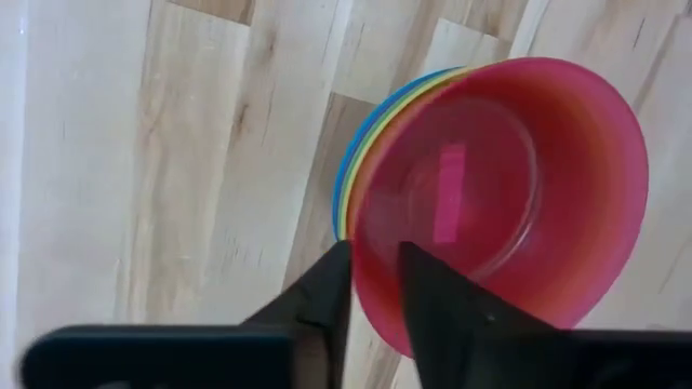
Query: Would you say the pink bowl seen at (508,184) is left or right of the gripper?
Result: right
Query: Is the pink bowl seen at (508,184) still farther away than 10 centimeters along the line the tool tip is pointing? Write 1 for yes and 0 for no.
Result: 0
